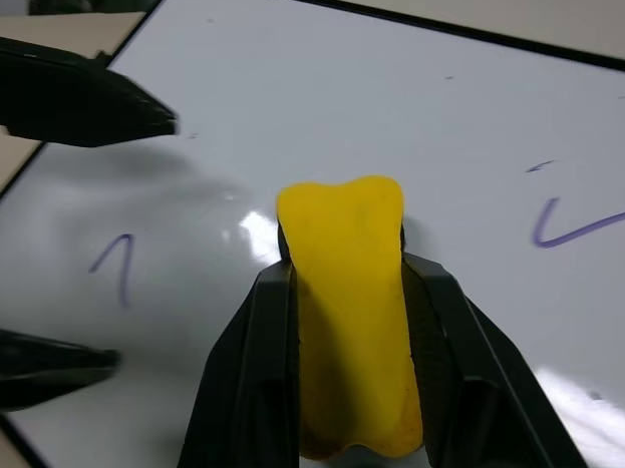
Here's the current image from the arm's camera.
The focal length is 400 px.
Question: Estimate depth: pixel (16, 101).
1: 114 millimetres 2: 179 millimetres 3: 281 millimetres 4: 441 millimetres
Answer: 1

Question: Camera-to-tick-like stroke @ (581, 230) range?
1: 60 millimetres 2: 123 millimetres 3: 42 millimetres 4: 86 millimetres
Answer: 2

Question: Please report the distance between the lens and the eraser @ (352, 295).
1: 30 millimetres 2: 94 millimetres 3: 53 millimetres
Answer: 2

Question: Can you tell me whether pixel (194, 182) or pixel (276, 299) is closer to the camera?
1: pixel (276, 299) 2: pixel (194, 182)
Answer: 1

